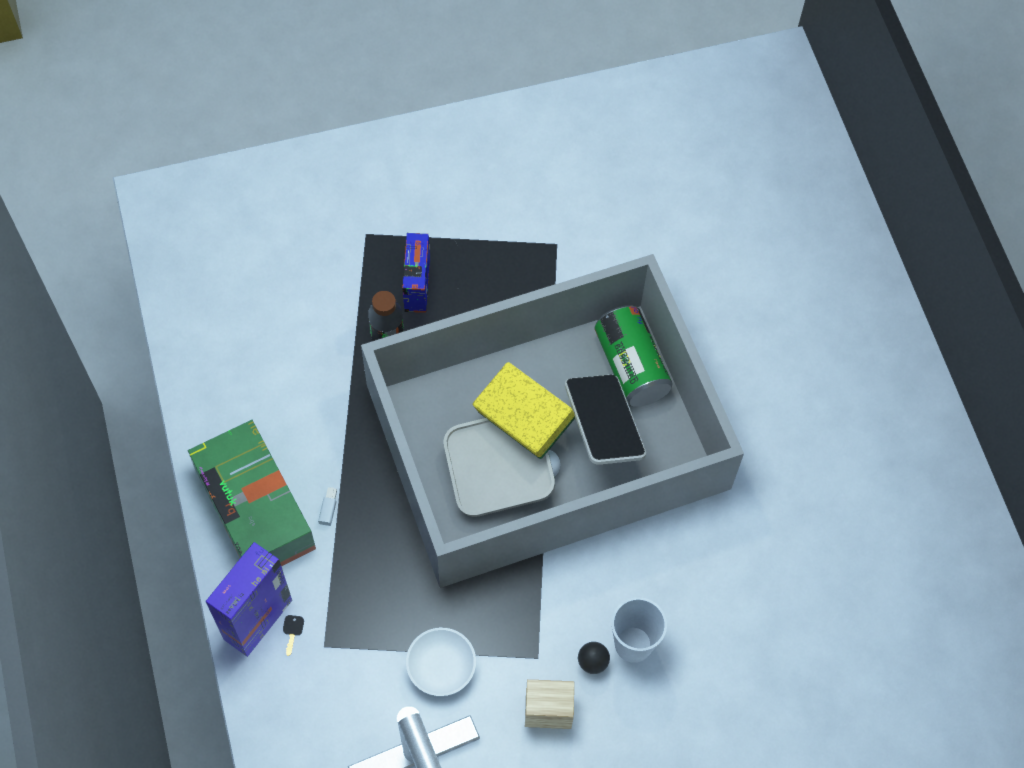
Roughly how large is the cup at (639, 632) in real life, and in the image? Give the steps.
True size ≈ 7.7 cm
Opposite edges: (639, 597), (639, 661)
Apparent size = 661 − 597 = 64 px
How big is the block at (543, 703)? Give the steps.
True size ≈ 5.7 cm
Opposite edges: (525, 703), (573, 705)
Apparent size = √((573 − 525)² + (705 − 703)²) = 48 px
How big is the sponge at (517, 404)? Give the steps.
True size ≈ 11.7 cm
Opposite edges: (489, 383), (559, 436)
Apparent size = √((559 − 489)² + (436 − 383)²) = 88 px
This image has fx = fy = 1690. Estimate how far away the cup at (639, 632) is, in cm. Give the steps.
Depth = focal length × true size ÷ apparent size = 1690 × 7.7 ÷ 64 = 203.3 cm
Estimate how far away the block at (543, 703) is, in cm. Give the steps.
Depth = focal length × true size ÷ apparent size = 1690 × 5.7 ÷ 48 = 200.7 cm
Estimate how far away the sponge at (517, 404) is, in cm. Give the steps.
Depth = focal length × true size ÷ apparent size = 1690 × 11.7 ÷ 88 = 224.7 cm
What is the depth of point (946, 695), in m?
2.09
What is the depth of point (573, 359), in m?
2.27
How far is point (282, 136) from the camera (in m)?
3.25
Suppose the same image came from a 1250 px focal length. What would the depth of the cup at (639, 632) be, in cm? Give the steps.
Depth = focal length × true size ÷ apparent size = 1250 × 7.7 ÷ 64 = 150.4 cm
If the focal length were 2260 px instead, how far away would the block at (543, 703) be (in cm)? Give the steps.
Depth = focal length × true size ÷ apparent size = 2260 × 5.7 ÷ 48 = 268.4 cm
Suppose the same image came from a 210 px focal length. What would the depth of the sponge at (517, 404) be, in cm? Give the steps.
Depth = focal length × true size ÷ apparent size = 210 × 11.7 ÷ 88 = 27.9 cm
